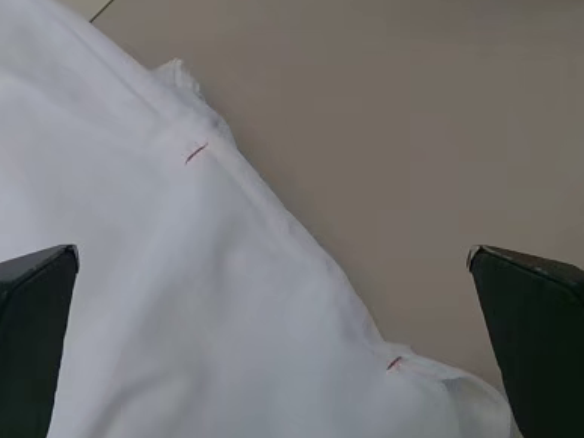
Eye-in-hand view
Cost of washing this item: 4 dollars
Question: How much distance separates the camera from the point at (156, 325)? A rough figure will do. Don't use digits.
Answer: Twenty centimetres

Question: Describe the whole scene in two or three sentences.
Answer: A piece of white fabric with two short red marks near its edge lies across a plain beige-grey surface. The dark tips of a gripper come into view from the left and right edges. Nothing else is clearly visible on the surface.

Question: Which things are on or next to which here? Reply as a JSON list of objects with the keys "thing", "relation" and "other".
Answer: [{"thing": "white fabric", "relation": "on", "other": "beige-grey surface"}, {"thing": "red marks", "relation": "on", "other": "white fabric"}]

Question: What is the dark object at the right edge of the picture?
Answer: It is one of the gripper's fingers.

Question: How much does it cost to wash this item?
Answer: Washing this item costs 4 dollars.

